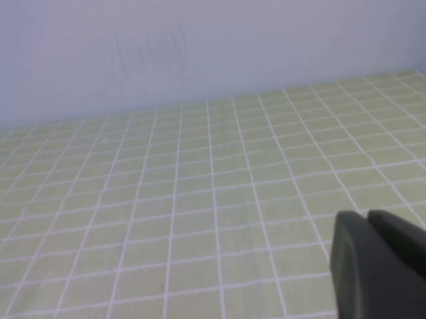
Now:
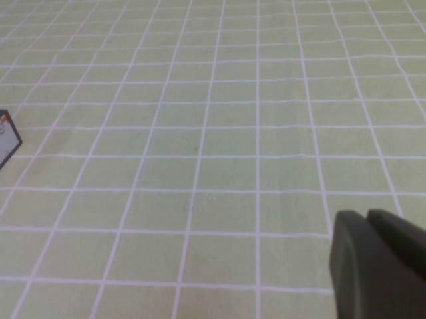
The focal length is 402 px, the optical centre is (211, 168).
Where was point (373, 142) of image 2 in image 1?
[325, 259]
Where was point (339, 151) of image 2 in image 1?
[295, 271]
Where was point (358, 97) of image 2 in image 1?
[306, 214]
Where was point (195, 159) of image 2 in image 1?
[162, 299]
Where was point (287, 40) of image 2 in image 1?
[238, 167]
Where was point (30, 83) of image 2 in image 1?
[0, 239]
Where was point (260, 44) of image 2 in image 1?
[214, 173]
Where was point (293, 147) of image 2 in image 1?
[253, 273]
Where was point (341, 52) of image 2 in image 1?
[286, 173]
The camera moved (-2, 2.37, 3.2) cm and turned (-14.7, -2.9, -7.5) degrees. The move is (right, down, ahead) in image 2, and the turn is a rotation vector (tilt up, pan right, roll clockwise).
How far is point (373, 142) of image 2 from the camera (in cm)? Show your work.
Same point in image 1: (325, 259)
Lens distortion: small
Without the rotation = (325, 259) rotated by (14.7, 2.9, 7.5) degrees = (338, 170)
Disparity in x = 338 - 373 = -35 px
Pixels from centre = 338 - 211 = 127 px
Depth = (focal length * move right - pixels from centre * move ahead) / disparity = (402 * (-2) - 127 * 3.2) / (-35) = (-804 - 406.4) / (-35) = -1210.4 / (-35) = 34.6 cm
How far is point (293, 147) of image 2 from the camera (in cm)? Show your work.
Same point in image 1: (253, 273)
Lens distortion: small
Without the rotation = (253, 273) rotated by (14.7, 2.9, 7.5) degrees = (265, 174)
Disparity in x = 265 - 293 = -28 px
Pixels from centre = 265 - 211 = 54 px
Depth = (focal length * move right - pixels from centre * move ahead) / disparity = (402 * (-2) - 54 * 3.2) / (-28) = (-804 - 172.8) / (-28) = -976.8 / (-28) = 34.9 cm
